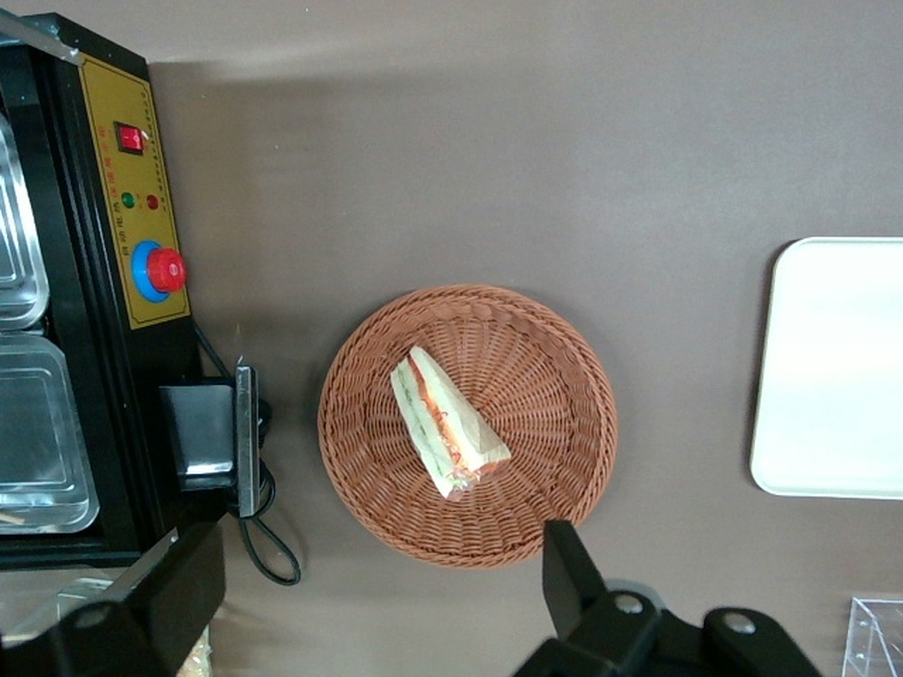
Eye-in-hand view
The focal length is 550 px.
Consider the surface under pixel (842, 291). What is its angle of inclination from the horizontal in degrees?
1

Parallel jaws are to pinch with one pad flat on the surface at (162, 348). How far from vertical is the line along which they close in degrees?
89

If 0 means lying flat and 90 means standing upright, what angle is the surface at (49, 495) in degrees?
8

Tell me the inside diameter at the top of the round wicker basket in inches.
10.8

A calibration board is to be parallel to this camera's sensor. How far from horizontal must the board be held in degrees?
12

